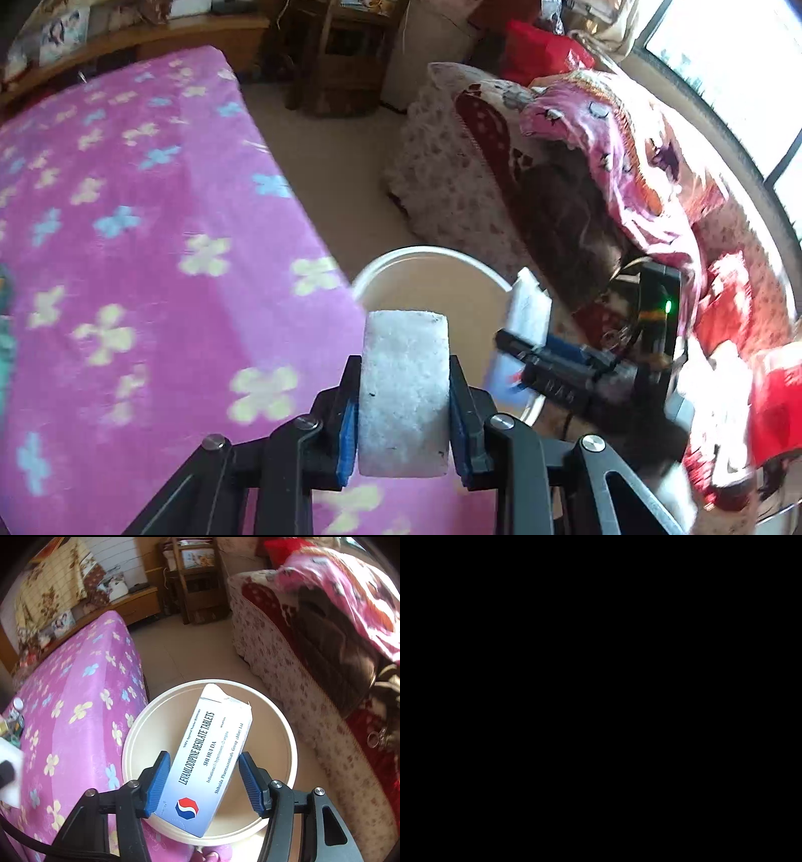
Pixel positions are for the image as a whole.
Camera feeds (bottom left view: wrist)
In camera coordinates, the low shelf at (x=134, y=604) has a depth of 954 millimeters.
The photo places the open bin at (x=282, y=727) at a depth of 211 millimeters.
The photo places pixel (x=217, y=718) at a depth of 111 millimeters.
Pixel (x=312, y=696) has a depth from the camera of 364 millimeters.
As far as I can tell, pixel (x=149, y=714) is 258 millimeters from the camera.
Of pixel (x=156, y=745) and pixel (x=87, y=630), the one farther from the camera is pixel (x=87, y=630).
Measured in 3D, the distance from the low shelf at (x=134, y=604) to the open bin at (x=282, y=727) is 1378 millimeters.
